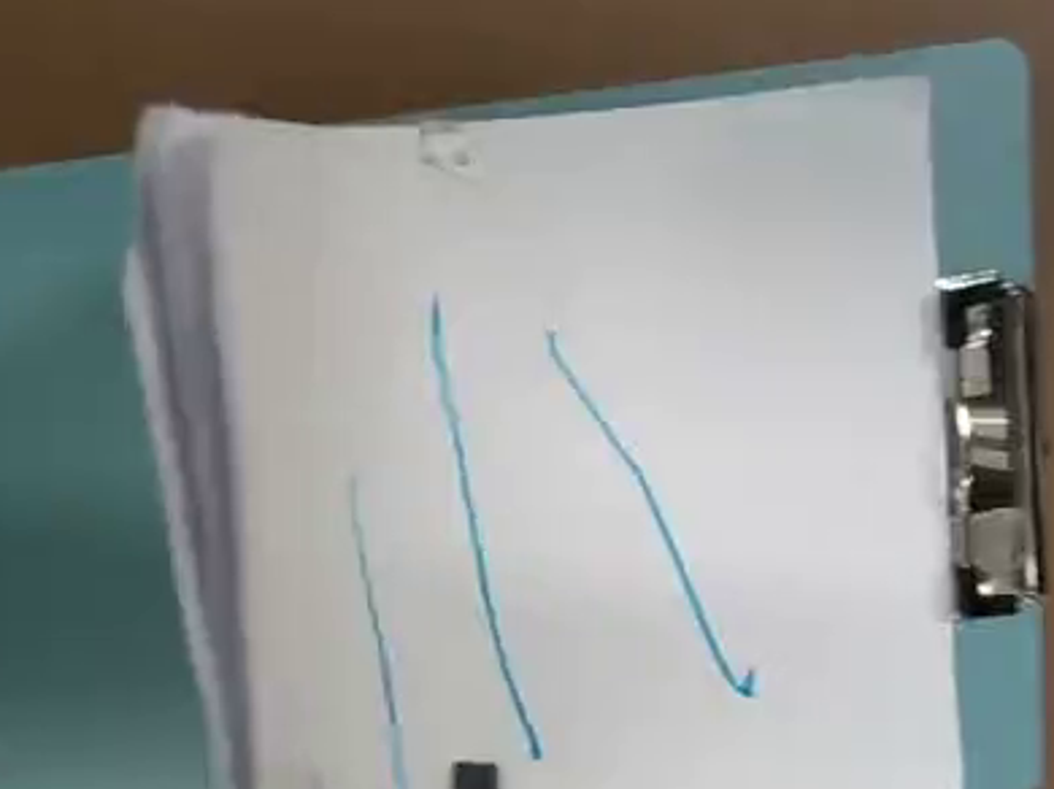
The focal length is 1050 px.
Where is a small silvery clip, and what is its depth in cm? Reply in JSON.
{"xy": [993, 447], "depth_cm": 29.8}
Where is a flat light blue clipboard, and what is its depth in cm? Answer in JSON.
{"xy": [9, 441], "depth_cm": 27.4}
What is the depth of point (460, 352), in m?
0.276
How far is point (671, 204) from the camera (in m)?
0.277
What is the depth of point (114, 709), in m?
0.290
